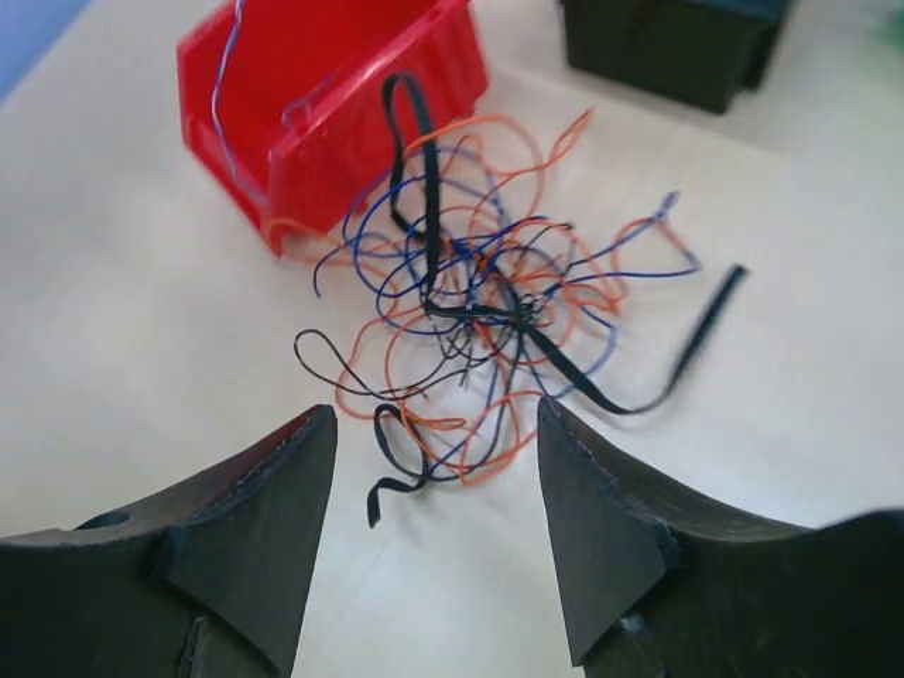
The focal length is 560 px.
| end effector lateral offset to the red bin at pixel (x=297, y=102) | Left by 0.101 m. |
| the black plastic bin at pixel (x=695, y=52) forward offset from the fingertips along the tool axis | 0.210 m. |
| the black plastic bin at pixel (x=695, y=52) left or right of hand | Right. |
